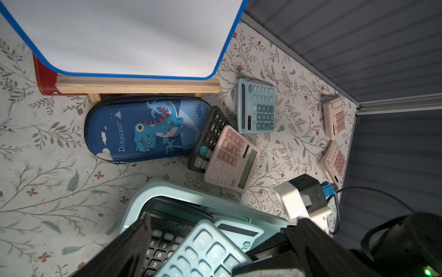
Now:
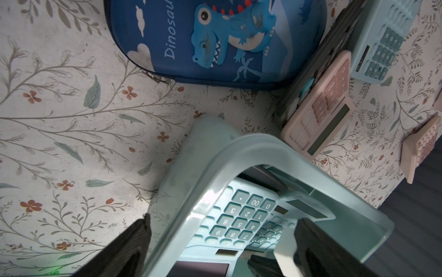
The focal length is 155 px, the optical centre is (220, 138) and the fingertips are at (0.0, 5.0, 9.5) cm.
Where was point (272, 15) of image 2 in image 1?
[179, 117]
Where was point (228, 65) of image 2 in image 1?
[159, 147]
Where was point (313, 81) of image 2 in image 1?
[206, 145]
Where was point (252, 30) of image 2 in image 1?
[168, 127]
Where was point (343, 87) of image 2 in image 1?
[239, 141]
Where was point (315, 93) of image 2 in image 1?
[216, 150]
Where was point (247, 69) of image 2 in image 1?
[172, 146]
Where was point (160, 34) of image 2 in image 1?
[115, 141]
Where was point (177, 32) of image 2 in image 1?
[125, 138]
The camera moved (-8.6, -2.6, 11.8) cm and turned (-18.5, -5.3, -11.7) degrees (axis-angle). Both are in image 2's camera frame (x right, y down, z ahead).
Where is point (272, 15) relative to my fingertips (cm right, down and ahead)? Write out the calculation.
Same point in image 1: (179, 117)
Lens distortion: small
Without the rotation = (179, 117) rotated by (18.5, 5.3, 11.7) degrees = (201, 55)
Disparity in x = 201 − 272 = -71 px
Pixels from centre = 201 − 220 = -19 px
Depth = (focal length × move right − pixels from centre × move ahead) / disparity = (155 × (-8.6) − (-19) × 11.8) / (-71) = (-1333 − (-224.2)) / (-71) = -1108.8 / (-71) = 15.6 cm
Right of the camera ≈ 5.2 cm
Down from the camera ≈ -11.6 cm
Offset = (right, down, depth) − fingertips = (5.2, -11.6, 15.6) − (0.0, 5.0, 9.5) = (5.2, -16.6, 6.1) cm
Between the fingers? no
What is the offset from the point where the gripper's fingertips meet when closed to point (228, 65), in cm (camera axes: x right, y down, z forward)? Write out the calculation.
Same point in image 1: (159, 147)
Lens distortion: small
Without the rotation = (159, 147) rotated by (18.5, 5.3, 11.7) degrees = (177, 85)
Disparity in x = 177 − 228 = -51 px
Pixels from centre = 177 − 220 = -43 px
Depth = (focal length × move right − pixels from centre × move ahead) / disparity = (155 × (-8.6) − (-43) × 11.8) / (-51) = (-1333 − (-507.4)) / (-51) = -825.6 / (-51) = 16.2 cm
Right of the camera ≈ 0.9 cm
Down from the camera ≈ -7.0 cm
Offset = (right, down, depth) − fingertips = (0.9, -7.0, 16.2) − (0.0, 5.0, 9.5) = (0.9, -12.0, 6.7) cm
Between the fingers? no
